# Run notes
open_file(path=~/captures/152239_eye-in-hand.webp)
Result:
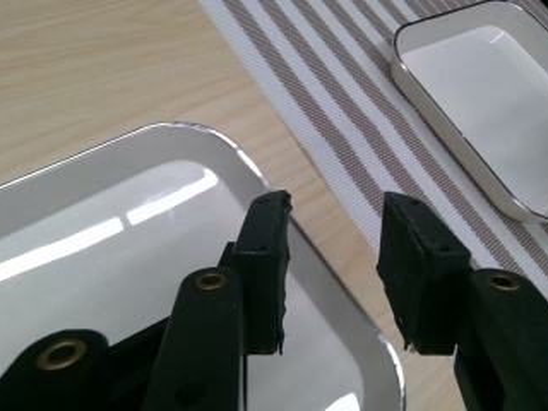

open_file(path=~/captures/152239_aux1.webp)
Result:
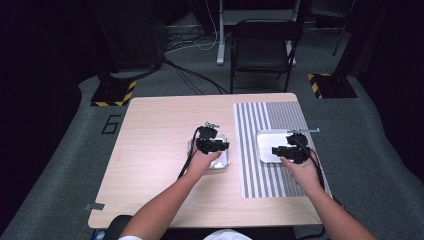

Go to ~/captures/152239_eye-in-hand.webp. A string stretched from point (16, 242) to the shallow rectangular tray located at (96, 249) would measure 2.8 centimeters.
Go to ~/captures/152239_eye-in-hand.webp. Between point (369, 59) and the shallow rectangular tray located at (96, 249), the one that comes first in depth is the shallow rectangular tray located at (96, 249).
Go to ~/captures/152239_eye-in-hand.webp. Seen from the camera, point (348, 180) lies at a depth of 19.5 centimeters.
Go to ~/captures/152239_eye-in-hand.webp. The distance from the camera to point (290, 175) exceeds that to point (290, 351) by 3.9 centimeters.
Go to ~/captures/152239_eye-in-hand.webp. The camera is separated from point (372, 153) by 20.5 centimeters.
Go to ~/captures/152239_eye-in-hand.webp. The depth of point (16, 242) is 14.9 centimeters.
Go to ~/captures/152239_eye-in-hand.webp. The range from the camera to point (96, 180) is 15.7 centimeters.
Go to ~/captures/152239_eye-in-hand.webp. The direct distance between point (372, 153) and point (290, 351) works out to 11.5 centimeters.
